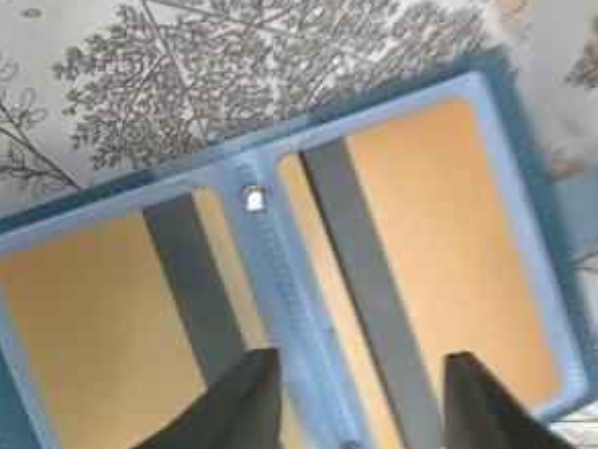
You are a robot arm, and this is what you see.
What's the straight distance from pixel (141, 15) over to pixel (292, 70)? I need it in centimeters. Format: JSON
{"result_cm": 4.0}

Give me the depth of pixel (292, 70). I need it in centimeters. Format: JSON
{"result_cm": 23.0}

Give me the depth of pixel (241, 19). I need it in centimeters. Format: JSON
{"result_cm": 22.8}

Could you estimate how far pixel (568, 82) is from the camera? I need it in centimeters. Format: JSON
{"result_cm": 24.8}

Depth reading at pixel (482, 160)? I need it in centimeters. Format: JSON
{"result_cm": 22.8}

